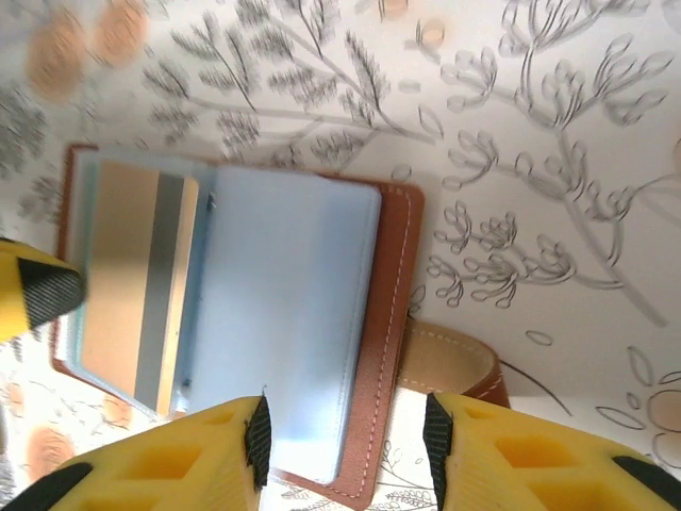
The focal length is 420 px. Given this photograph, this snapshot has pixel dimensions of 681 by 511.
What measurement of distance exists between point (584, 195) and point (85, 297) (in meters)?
0.182

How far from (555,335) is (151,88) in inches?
6.73

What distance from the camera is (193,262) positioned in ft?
0.466

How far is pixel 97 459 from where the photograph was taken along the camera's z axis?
63 mm

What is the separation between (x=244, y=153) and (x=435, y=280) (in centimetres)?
8.1

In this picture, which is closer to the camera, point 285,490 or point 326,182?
point 326,182

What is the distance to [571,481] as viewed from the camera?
0.188 feet

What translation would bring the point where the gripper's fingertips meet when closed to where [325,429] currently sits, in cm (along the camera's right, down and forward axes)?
(-0.7, 2.0, 4.0)

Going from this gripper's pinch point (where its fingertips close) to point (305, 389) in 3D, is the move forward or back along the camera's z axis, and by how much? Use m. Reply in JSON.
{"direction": "forward", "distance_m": 0.039}

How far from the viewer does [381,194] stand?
12.7cm

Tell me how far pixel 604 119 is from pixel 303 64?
92mm

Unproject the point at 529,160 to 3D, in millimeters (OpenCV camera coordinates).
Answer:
(51, -26, 114)

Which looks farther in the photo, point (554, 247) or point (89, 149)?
point (89, 149)

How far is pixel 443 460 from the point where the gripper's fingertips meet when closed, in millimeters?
22

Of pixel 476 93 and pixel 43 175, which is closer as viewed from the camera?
pixel 476 93

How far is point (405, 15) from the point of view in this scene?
0.126m

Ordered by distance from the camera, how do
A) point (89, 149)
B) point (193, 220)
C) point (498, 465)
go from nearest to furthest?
point (498, 465), point (193, 220), point (89, 149)

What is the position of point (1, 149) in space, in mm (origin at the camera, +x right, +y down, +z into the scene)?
(-172, -53, 206)

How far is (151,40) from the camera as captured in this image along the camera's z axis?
0.166 m

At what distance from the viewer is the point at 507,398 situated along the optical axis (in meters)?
0.115

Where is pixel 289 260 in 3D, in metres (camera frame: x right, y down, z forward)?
(-0.017, 0.002, 0.130)

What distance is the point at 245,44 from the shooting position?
0.148 metres

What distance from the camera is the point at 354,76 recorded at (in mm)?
133

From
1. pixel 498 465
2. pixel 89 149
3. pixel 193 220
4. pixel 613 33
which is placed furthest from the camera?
pixel 89 149

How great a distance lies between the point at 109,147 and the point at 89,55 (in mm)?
42

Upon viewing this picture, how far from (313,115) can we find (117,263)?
9.3 cm

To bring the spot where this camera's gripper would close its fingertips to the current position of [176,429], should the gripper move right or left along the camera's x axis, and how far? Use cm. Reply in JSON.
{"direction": "left", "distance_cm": 3.1}
